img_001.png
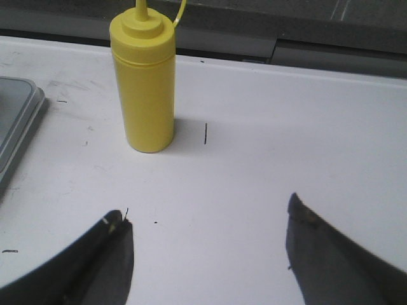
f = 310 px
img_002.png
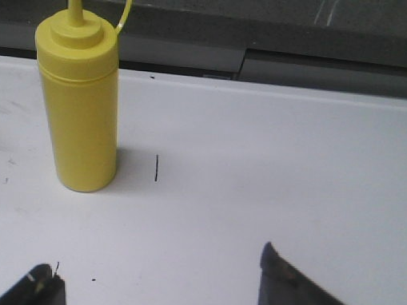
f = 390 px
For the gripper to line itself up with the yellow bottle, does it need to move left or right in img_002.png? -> Left
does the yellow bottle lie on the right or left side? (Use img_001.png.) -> Left
